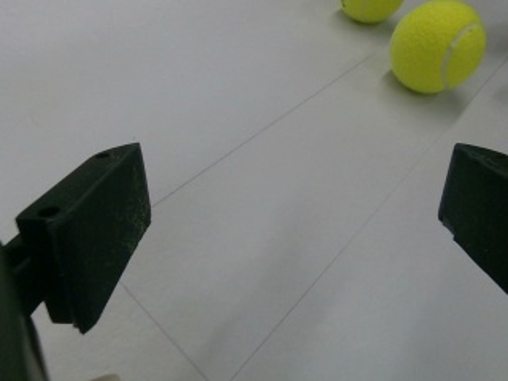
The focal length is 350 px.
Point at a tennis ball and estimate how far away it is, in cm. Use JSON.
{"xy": [437, 43], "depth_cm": 23.6}
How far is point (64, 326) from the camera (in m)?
0.144
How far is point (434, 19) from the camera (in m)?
0.237
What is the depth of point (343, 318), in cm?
16.1
